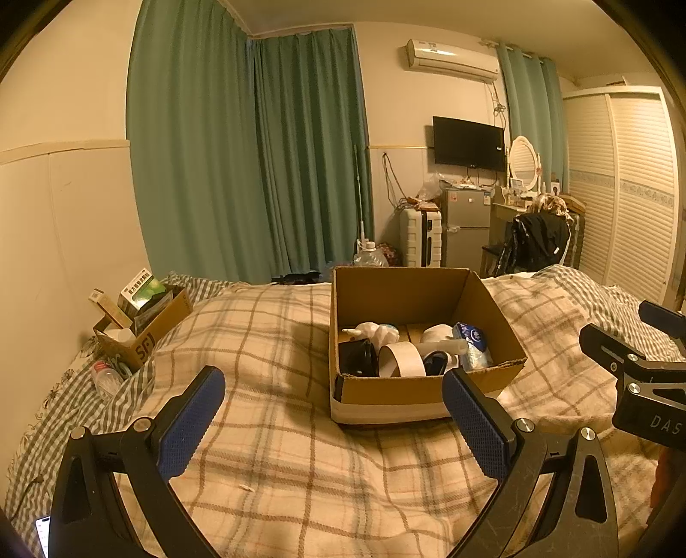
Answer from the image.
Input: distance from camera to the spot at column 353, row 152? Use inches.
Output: 80 inches
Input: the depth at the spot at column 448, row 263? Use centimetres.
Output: 190 centimetres
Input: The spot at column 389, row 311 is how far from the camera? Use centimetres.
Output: 40 centimetres
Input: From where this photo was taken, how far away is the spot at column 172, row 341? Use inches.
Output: 13 inches
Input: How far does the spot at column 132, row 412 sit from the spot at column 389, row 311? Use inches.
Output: 17 inches
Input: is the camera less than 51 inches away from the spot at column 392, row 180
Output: No
